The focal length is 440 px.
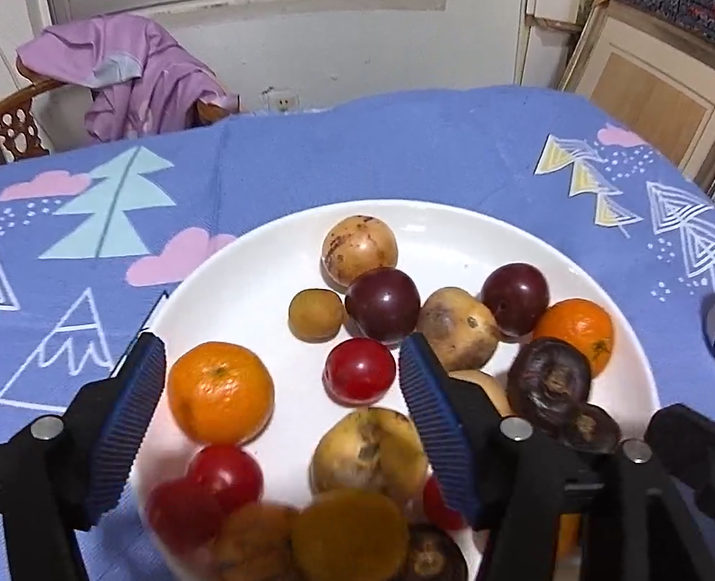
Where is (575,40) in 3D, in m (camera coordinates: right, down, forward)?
(0.788, -0.799, 1.208)

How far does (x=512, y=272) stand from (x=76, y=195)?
0.33 m

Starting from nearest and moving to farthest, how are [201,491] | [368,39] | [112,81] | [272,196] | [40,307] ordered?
[201,491] < [40,307] < [272,196] < [112,81] < [368,39]

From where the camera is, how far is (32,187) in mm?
313

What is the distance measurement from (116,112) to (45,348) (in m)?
0.74

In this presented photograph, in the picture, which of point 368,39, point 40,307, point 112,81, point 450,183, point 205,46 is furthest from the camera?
point 368,39

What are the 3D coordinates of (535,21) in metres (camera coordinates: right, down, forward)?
(0.607, -0.810, 1.136)

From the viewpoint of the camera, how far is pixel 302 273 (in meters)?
0.26

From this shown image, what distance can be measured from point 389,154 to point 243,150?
0.13m

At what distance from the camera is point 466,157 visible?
1.237 feet

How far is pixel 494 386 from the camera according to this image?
18.8 cm

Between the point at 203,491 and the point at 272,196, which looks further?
the point at 272,196

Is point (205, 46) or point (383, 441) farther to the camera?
point (205, 46)

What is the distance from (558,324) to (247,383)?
0.15m

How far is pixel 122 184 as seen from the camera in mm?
321

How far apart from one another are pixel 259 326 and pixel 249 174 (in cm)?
15.3

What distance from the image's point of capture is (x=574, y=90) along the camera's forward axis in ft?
3.94

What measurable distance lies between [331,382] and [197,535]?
9.3cm

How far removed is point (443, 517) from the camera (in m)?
0.16

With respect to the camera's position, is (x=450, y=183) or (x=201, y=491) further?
(x=450, y=183)

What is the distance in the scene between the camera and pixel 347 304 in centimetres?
22.7

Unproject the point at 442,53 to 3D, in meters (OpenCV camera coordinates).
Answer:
(0.284, -0.698, 1.190)

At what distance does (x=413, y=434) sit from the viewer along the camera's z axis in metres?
0.16
